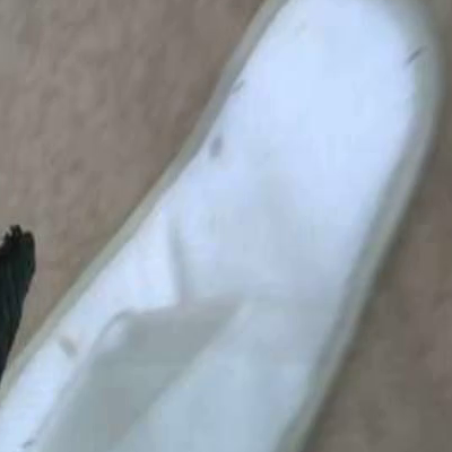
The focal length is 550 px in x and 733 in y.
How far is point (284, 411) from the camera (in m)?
0.205
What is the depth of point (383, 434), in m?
0.201
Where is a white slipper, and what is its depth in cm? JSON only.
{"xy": [157, 408], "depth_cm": 20.3}
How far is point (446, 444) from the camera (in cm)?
19.6
